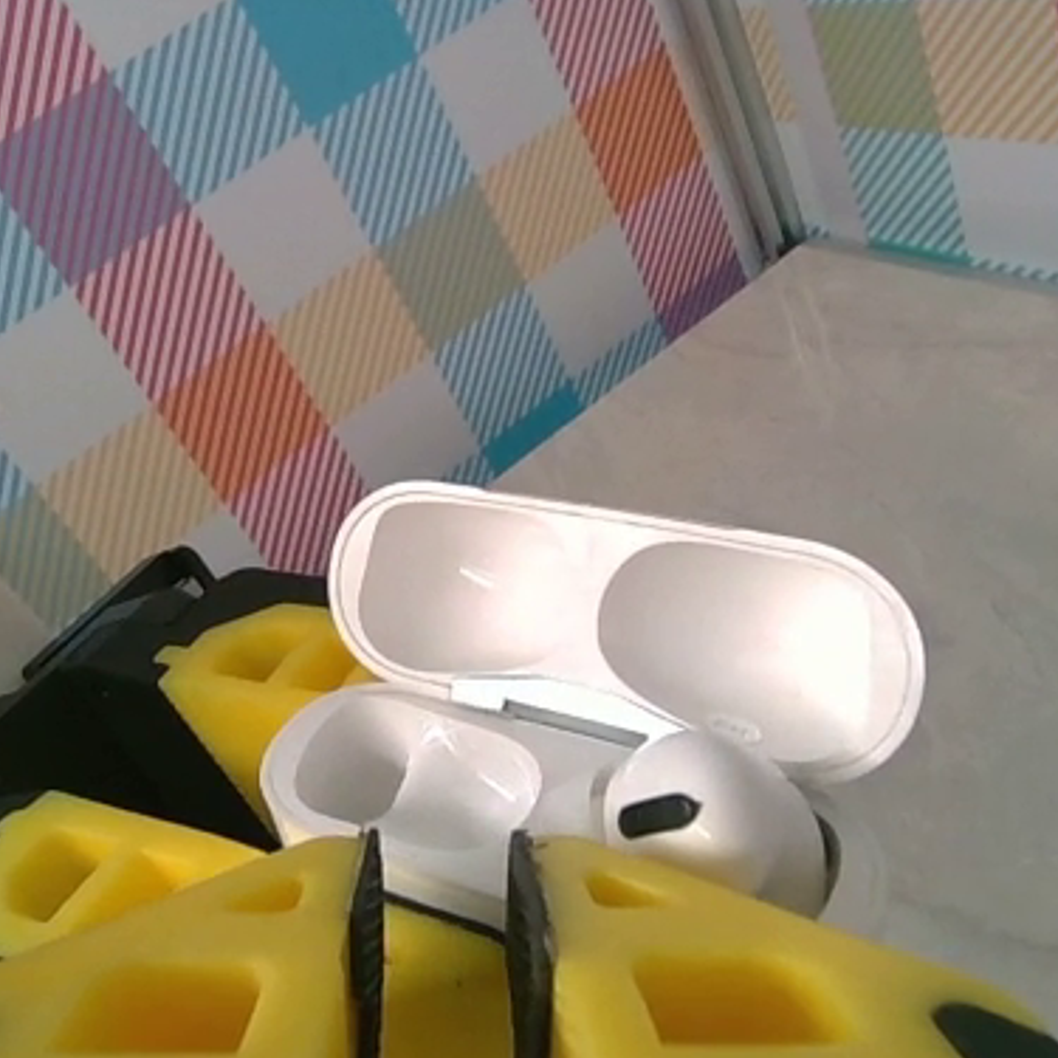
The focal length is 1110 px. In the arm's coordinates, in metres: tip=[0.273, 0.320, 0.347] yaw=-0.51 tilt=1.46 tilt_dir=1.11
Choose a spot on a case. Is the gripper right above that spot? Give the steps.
Case: at (469, 768)
Spot straight below the gripper: (470, 928)
Offset right in the image: about 0.001 m
Offset up in the image: about 0.017 m
Image right, in the arm's axes = (cos(yaw), sin(yaw)) = (cos(-0.51), sin(-0.51)) = (0.873, -0.488)
Image up, in the arm's axes = (-sin(yaw), cos(yaw)) = (0.488, 0.873)
Move = offset right * image right + offset up * image up = 0.001 * (0.873, -0.488) + 0.017 * (0.488, 0.873) = (0.009, 0.014) m
New position = tip + move = (0.273, 0.320) + (0.009, 0.014) = (0.282, 0.334) m
Distance to move = sqrt(0.009^2 + 0.014^2) = 0.017 m
Lined up (within 0.02 m)? 0.017 < 0.02, so yes
